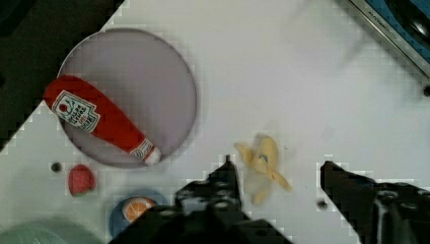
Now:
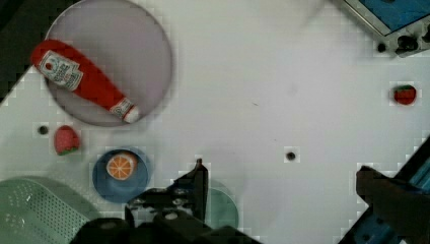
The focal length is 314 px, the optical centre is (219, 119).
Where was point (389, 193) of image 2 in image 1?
on the gripper
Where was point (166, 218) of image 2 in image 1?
on the gripper
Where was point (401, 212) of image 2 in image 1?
on the gripper
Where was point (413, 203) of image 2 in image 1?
on the gripper
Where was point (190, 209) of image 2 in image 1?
on the gripper
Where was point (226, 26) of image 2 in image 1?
out of view
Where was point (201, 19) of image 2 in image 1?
out of view
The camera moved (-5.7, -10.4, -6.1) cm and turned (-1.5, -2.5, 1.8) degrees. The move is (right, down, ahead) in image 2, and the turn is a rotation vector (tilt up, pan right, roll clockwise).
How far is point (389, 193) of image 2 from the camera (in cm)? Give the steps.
Same point in image 1: it moves with the camera, so can't triangulate
Depth by eye ≈ 13.7 cm
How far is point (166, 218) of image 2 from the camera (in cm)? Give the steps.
Same point in image 1: it moves with the camera, so can't triangulate
Depth by eye ≈ 10.0 cm
